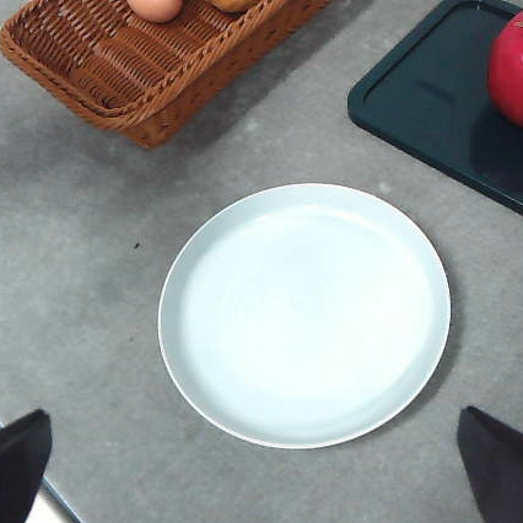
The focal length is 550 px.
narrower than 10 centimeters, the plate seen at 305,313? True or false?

False

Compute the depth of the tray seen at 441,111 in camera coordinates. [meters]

The tray seen at 441,111 sits about 0.416 meters away.

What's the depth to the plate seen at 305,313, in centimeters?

36.4 centimeters from the camera.

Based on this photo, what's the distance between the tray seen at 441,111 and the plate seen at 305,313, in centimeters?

Straight line: 19.1 centimeters.

